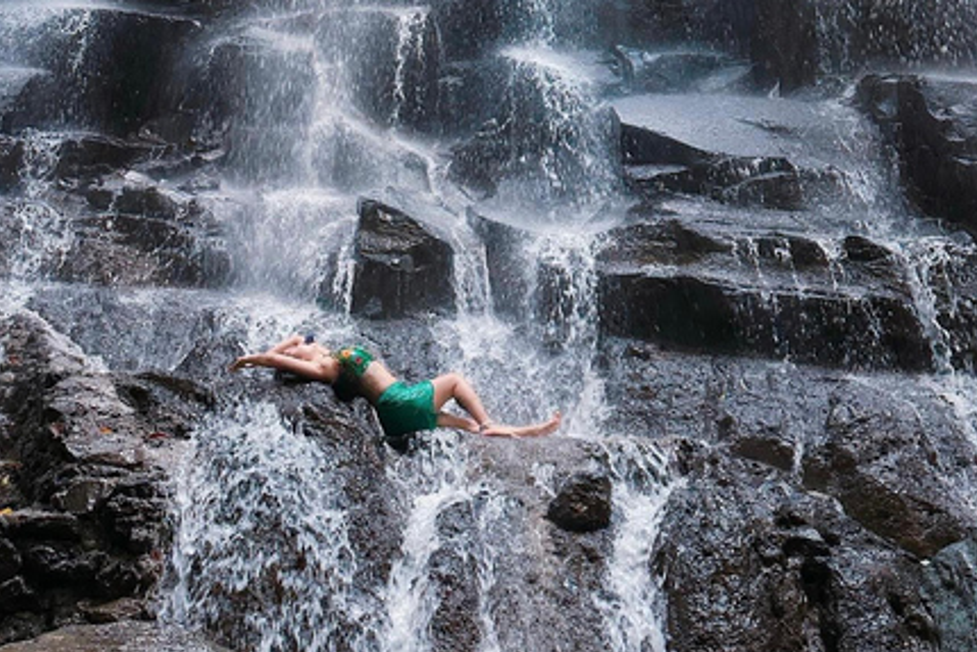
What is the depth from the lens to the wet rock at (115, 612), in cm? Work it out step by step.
Edge pixels: (78, 613), (149, 608)
Real size across the view ≈ 38.8 cm
Size in pixels = √((149 - 78)² + (613 - 608)²) = 71 px
Focal length ≈ 880 px
Distance from the camera = focal length × real size / size in pixels = 880 × 38.8 / 71 = 480.9 cm
